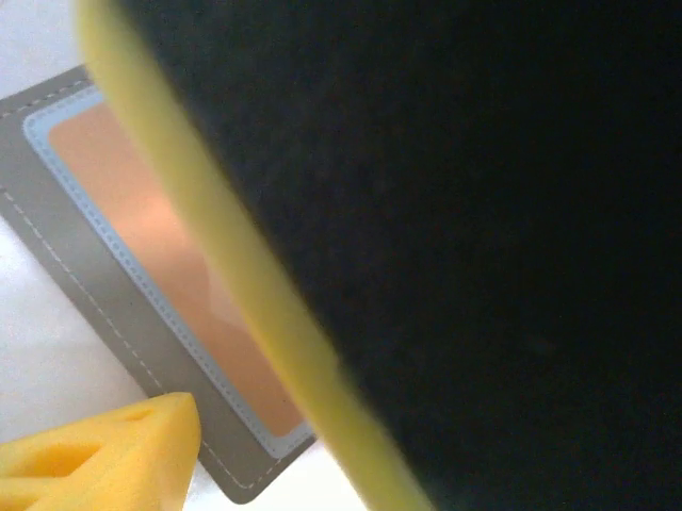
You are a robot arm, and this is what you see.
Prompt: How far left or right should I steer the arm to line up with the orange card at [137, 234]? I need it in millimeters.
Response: The lateral offset of the orange card at [137, 234] from the gripper fingertips is 49 mm to the left.

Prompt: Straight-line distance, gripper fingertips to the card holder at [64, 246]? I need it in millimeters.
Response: The card holder at [64, 246] sits 73 mm from the gripper's fingertips.

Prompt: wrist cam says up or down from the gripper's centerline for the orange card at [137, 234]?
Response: To line up on the orange card at [137, 234], the camera view shows the gripper should go up.

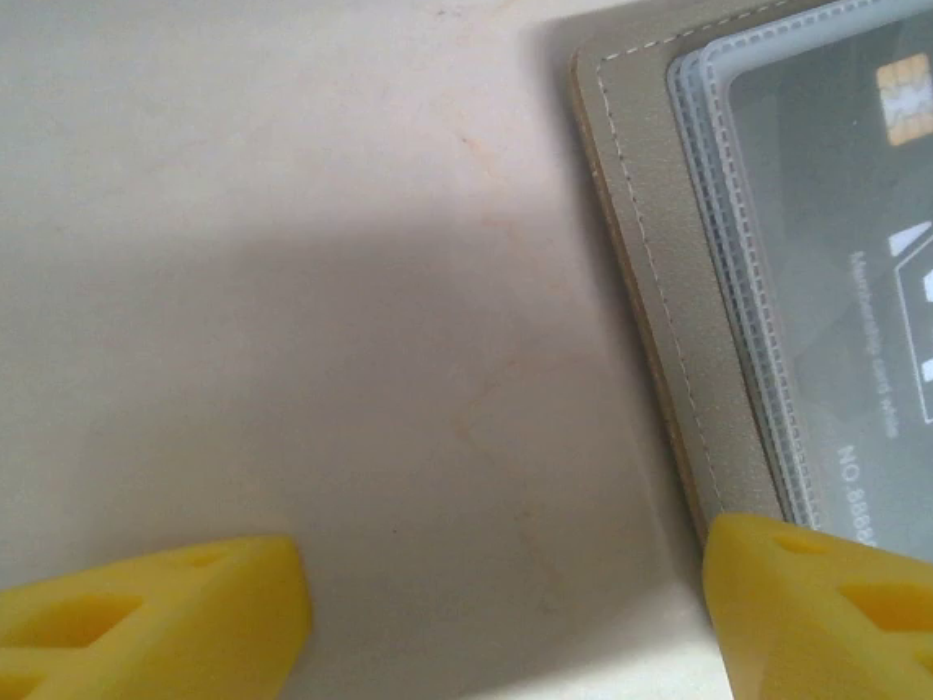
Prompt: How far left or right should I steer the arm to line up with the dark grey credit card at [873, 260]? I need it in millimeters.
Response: The lateral offset of the dark grey credit card at [873, 260] from the gripper fingertips is 54 mm to the right.

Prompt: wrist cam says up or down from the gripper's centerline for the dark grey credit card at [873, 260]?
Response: To line up on the dark grey credit card at [873, 260], the camera view shows the gripper should go up.

